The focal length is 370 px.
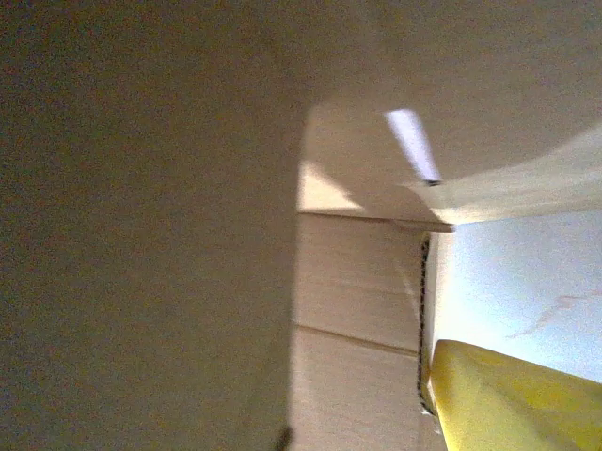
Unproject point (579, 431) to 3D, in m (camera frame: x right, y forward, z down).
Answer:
(0.045, 0.059, 0.033)

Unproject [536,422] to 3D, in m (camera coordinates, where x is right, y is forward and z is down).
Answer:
(0.037, 0.058, 0.031)

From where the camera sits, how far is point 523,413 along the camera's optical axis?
60 millimetres

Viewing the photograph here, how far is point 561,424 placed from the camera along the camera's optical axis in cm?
5.9

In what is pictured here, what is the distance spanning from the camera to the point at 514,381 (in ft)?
0.23

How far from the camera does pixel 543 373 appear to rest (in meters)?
0.07

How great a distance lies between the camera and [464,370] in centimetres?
7.7

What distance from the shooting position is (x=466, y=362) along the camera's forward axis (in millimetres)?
78

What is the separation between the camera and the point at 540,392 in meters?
0.07

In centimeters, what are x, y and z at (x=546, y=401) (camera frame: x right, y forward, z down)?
(4.8, 7.0, 3.4)

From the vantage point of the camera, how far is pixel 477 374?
2.88 inches

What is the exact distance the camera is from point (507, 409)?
0.203ft
